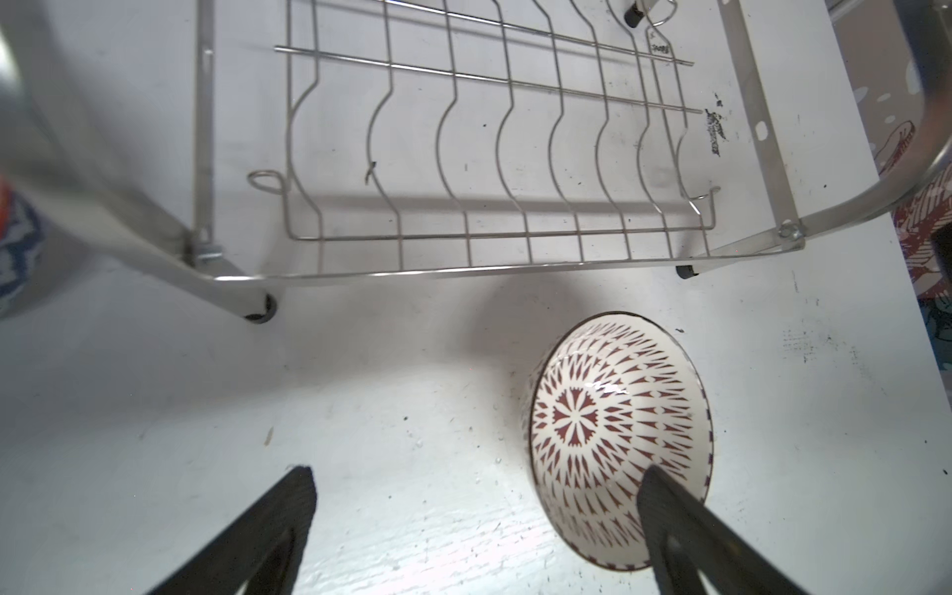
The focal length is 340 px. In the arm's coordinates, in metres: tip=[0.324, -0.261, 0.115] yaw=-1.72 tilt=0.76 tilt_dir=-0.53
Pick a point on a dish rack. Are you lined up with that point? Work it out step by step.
Dish rack: pixel (487, 137)
Where the gripper would land if it went straight down: (409, 427)
Offset right in the picture: about 0.047 m
Offset up in the picture: about 0.180 m
Picture right, in the arm's axes = (cos(yaw), sin(yaw)) = (cos(-1.72), sin(-1.72)) = (-0.149, -0.989)
Picture up, in the arm's axes = (-sin(yaw), cos(yaw)) = (0.989, -0.149)
Move = offset right * picture right + offset up * picture up = 0.047 * (-0.149, -0.989) + 0.180 * (0.989, -0.149) = (0.171, -0.073) m
Target = tip + move = (0.324, -0.261) + (0.171, -0.073) = (0.495, -0.334) m
Length of the move = sqrt(0.171^2 + (-0.073)^2) = 0.186 m
Lined up (within 0.02 m)? 0.186 >= 0.02, so no
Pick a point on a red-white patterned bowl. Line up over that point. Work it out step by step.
Red-white patterned bowl: pixel (620, 414)
Where the gripper would land if it went straight down: (409, 427)
Offset right in the picture: about 0.134 m
Offset up in the picture: about 0.004 m
Picture right, in the arm's axes = (cos(yaw), sin(yaw)) = (cos(-1.72), sin(-1.72)) = (-0.149, -0.989)
Picture up, in the arm's axes = (-sin(yaw), cos(yaw)) = (0.989, -0.149)
Move = offset right * picture right + offset up * picture up = 0.134 * (-0.149, -0.989) + 0.004 * (0.989, -0.149) = (-0.016, -0.133) m
Target = tip + move = (0.324, -0.261) + (-0.016, -0.133) = (0.308, -0.394) m
Length of the move = sqrt((-0.016)^2 + (-0.133)^2) = 0.134 m
Lined up before moving (within 0.02 m)? 0.134 >= 0.02, so no
